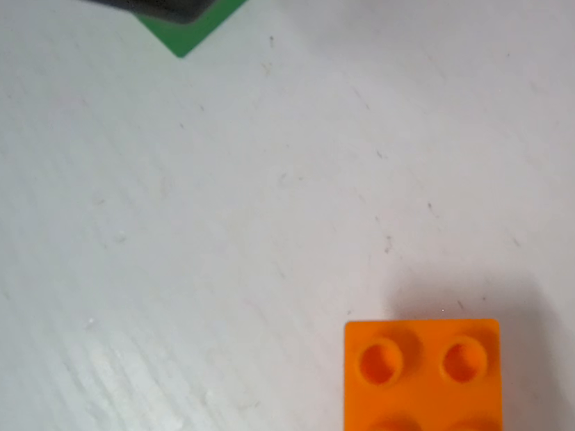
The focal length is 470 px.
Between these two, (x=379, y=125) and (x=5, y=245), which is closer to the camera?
(x=379, y=125)

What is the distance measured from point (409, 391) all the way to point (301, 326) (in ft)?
0.121

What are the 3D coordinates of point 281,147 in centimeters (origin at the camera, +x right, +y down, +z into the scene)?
(0.0, -1.6, 12.8)

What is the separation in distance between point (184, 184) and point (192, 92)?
0.023 m

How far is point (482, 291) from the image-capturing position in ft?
0.345

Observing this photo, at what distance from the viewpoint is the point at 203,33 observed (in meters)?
0.139

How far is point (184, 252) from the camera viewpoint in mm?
130

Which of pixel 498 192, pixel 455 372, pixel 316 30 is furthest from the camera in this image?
pixel 316 30

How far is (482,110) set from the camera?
114 mm

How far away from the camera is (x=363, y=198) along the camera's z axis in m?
0.119

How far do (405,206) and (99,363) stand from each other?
85mm

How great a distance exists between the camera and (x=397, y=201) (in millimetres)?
116

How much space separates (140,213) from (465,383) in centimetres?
9.2

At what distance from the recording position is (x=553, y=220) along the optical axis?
103 mm

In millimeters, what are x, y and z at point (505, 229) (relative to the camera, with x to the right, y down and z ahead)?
(53, 3, 106)

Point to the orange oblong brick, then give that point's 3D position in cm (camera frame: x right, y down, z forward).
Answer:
[421, 403], at (2.6, 3.4, 8.5)

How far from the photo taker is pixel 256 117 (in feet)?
0.433

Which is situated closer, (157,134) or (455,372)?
(455,372)
